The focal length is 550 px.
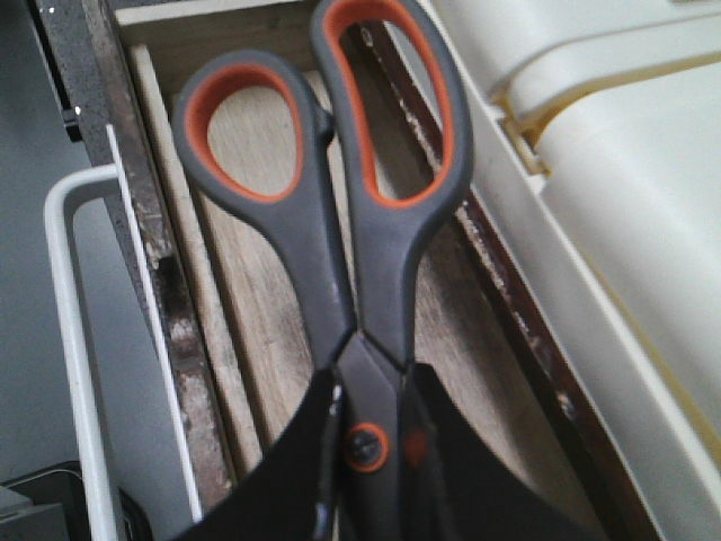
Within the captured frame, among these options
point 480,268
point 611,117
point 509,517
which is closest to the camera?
point 509,517

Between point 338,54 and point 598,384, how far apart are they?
0.385 feet

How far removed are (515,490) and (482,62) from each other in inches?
5.87

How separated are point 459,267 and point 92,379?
16.9 centimetres

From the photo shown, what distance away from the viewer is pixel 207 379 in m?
0.18

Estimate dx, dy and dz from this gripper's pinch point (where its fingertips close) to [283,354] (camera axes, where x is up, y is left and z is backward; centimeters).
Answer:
(-1.0, 3.7, -12.6)

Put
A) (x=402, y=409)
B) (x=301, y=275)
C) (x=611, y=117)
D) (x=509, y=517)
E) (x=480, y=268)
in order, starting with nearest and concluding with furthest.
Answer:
(x=509, y=517), (x=402, y=409), (x=301, y=275), (x=611, y=117), (x=480, y=268)

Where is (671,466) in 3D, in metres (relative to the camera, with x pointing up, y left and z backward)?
(-0.053, -0.079, -0.144)

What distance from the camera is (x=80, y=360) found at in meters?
0.19

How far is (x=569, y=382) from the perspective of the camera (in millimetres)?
168

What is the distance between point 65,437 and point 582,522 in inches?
45.49

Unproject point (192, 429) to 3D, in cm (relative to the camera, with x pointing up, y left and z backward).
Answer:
(-5.0, 5.0, -16.2)

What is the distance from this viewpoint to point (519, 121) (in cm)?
17.6

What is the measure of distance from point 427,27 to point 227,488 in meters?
0.13

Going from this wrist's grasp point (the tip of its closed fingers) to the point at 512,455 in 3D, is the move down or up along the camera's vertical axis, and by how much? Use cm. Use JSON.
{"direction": "down", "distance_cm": 5.2}

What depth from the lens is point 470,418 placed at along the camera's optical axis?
0.24 meters

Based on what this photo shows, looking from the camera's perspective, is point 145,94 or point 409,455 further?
point 145,94

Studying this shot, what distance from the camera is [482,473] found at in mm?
74

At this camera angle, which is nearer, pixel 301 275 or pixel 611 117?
pixel 301 275

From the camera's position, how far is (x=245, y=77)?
0.14 metres

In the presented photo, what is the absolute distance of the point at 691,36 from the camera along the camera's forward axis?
15.7 centimetres

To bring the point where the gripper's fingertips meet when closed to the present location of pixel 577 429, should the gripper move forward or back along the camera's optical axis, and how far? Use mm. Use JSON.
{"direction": "forward", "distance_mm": 45}

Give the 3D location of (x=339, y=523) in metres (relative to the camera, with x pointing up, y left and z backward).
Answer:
(-0.046, 0.004, -0.097)

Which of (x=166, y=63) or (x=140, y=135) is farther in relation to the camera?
(x=166, y=63)

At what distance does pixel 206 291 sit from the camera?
0.689 feet

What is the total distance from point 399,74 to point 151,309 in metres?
0.13

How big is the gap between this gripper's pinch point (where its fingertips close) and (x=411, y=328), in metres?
0.02
